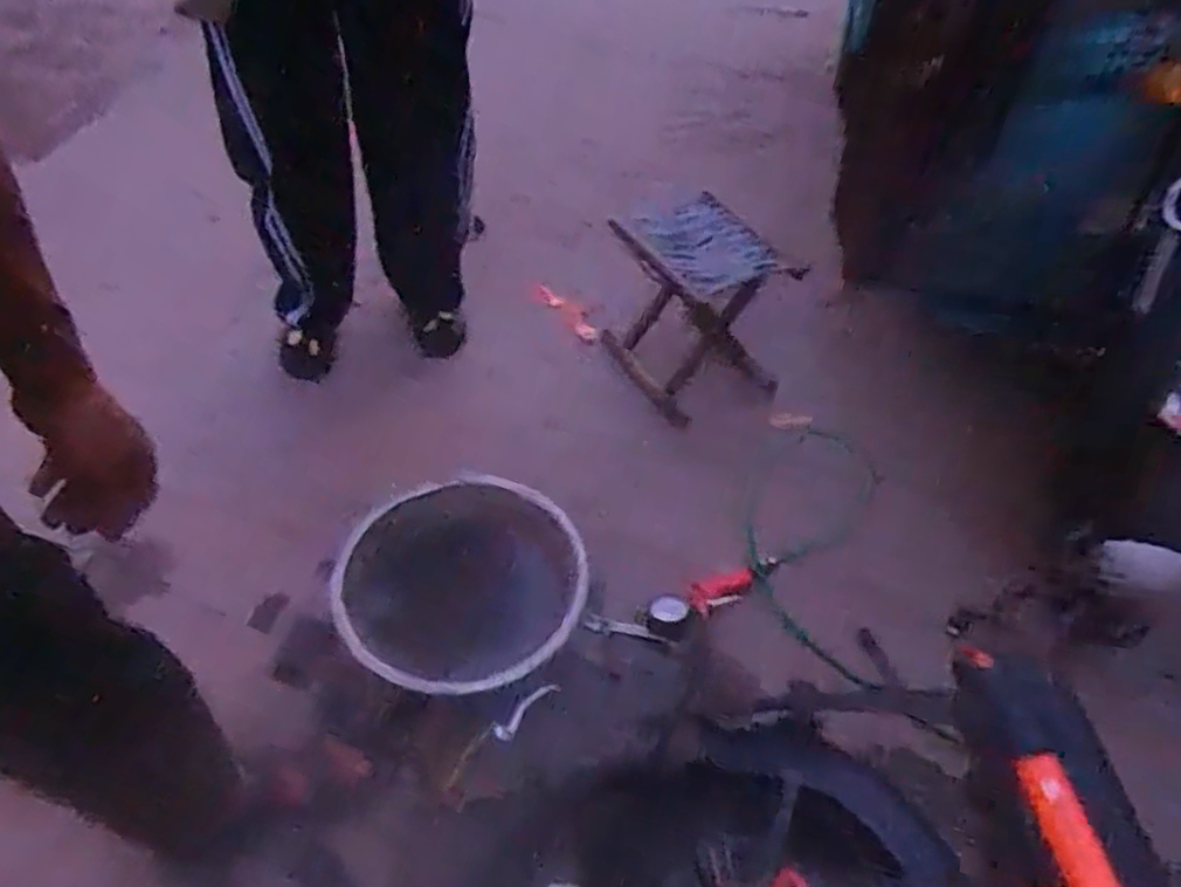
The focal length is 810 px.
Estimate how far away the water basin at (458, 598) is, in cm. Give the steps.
Opposite edges: (329, 585), (589, 585)
Real size ≈ 41.5 cm
Size in pixels = 589 - 329 = 260 px
Distance from the camera = focal length * real size / size in pixels = 810 * 41.5 / 260 = 129.3 cm
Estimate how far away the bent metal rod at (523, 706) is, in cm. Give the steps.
Opposite edges: (552, 683), (496, 739)
Real size ≈ 11.7 cm
Size in pixels = sqrt((552 - 496)^2 + (739 - 683)^2) = 79 px
Distance from the camera = focal length * real size / size in pixels = 810 * 11.7 / 79 = 120.0 cm
